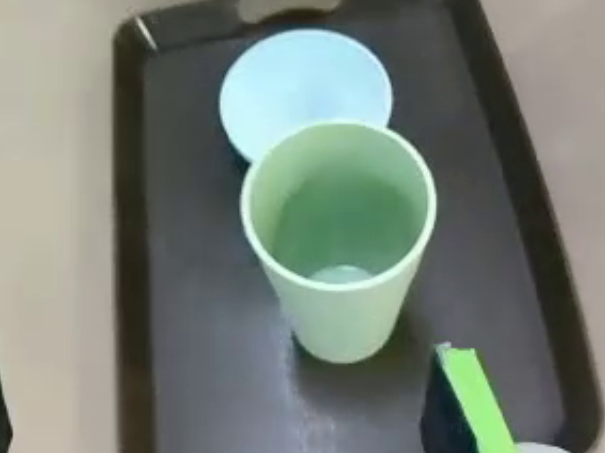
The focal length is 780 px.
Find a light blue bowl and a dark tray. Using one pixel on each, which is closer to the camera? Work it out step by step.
Light blue bowl: at (302, 77), depth ~ 51.5 cm
Dark tray: at (240, 426), depth ~ 45.0 cm
Compare the depths: 45.0 < 51.5
Answer: dark tray
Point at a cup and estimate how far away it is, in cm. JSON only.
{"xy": [338, 199], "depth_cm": 40.9}
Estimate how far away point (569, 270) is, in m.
0.437
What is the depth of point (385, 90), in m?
0.497
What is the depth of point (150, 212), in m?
0.543
